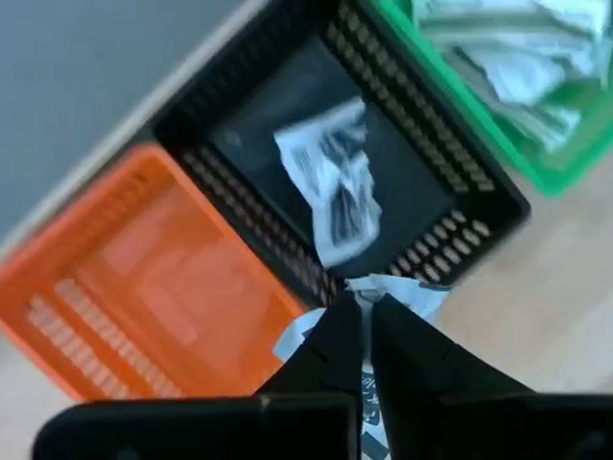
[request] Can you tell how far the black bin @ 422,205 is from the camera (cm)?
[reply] 24.4
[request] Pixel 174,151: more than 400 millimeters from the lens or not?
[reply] No
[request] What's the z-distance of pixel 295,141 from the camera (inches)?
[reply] 8.8
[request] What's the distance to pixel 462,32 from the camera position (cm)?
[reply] 20.1
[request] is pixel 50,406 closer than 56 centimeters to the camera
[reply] Yes
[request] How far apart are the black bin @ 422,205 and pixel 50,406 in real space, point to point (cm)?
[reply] 26.2
